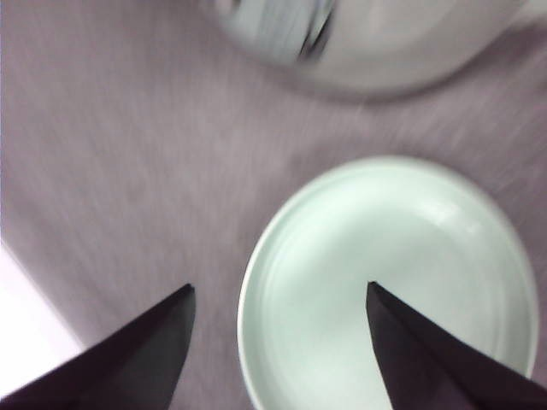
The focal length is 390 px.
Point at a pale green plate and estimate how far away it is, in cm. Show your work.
Pixel: (399, 222)
Edges: (239, 309), (525, 257)
Apparent size = sqrt((525 - 239)**2 + (309 - 257)**2) = 291 px
Real size ~ 19.5 cm
Distance from the camera = focal length * real size / apparent size = 390 * 19.5 / 291 = 26.1 cm
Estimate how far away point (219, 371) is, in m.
0.254
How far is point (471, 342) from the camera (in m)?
0.275
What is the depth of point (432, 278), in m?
0.278
